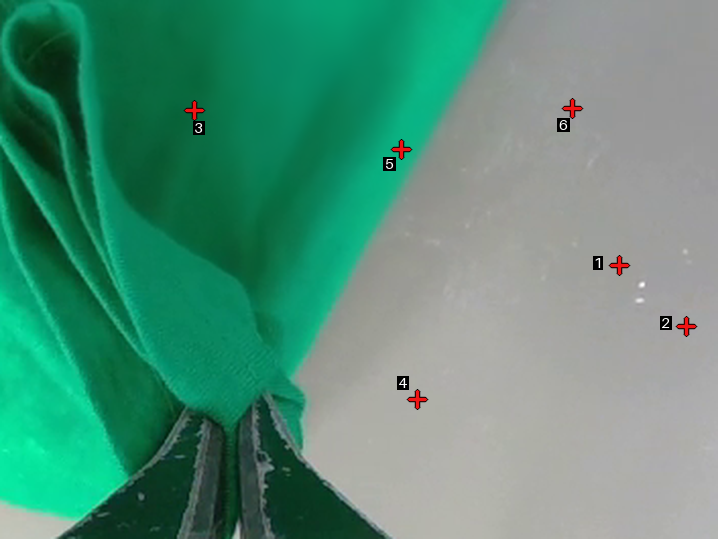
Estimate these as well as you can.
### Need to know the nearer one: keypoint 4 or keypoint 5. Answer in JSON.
{"answer": "keypoint 5"}

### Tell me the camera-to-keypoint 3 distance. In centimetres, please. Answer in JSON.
{"answer_cm": 21.9}

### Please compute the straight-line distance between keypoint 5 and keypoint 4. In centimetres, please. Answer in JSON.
{"answer_cm": 8.8}

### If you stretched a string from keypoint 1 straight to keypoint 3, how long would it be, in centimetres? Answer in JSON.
{"answer_cm": 13.4}

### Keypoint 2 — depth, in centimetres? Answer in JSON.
{"answer_cm": 26.1}

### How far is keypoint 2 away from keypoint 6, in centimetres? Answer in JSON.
{"answer_cm": 8.2}

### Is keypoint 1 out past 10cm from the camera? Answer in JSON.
{"answer": true}

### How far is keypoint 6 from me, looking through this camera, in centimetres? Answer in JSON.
{"answer_cm": 23.0}

